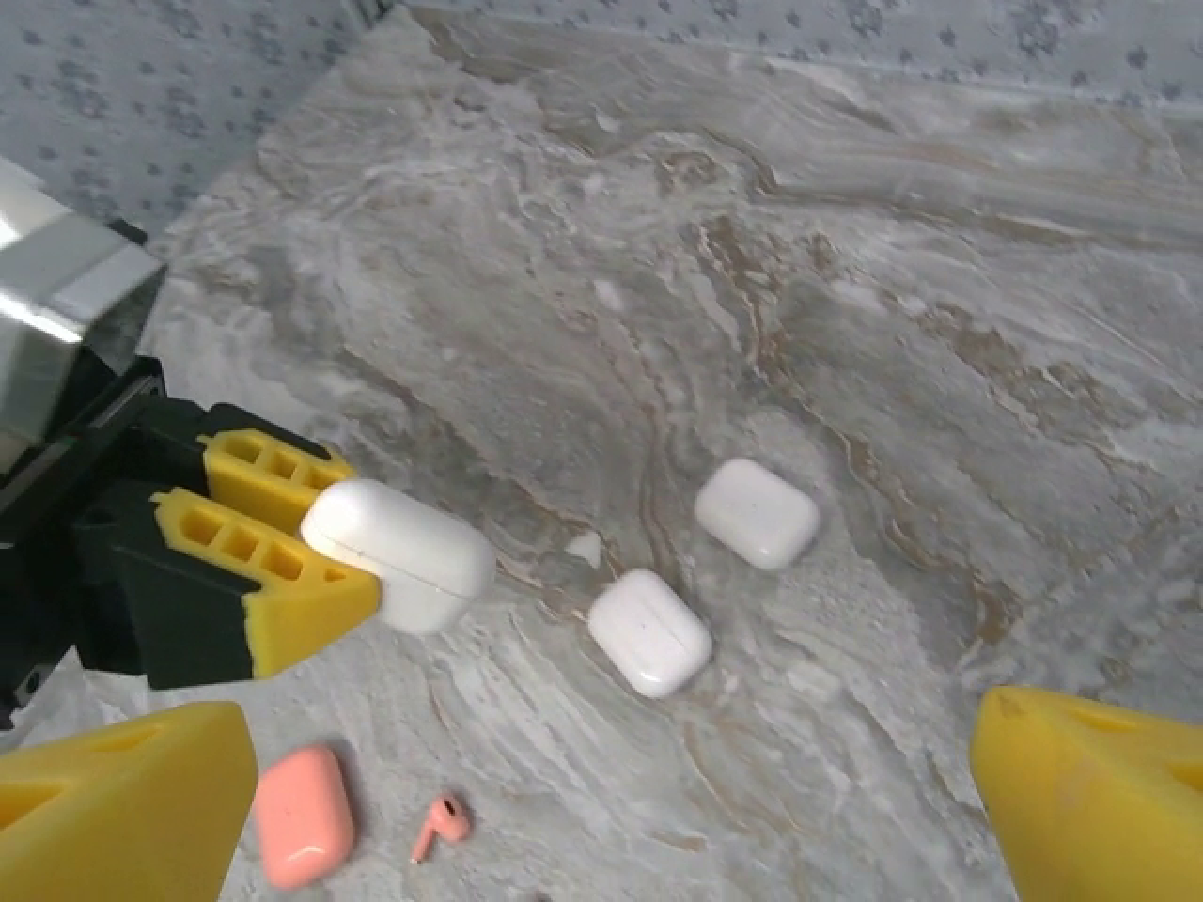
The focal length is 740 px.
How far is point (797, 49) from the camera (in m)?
0.574
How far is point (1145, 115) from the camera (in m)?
0.452
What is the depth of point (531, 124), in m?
0.600
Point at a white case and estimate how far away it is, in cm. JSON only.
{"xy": [399, 549], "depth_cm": 21.5}
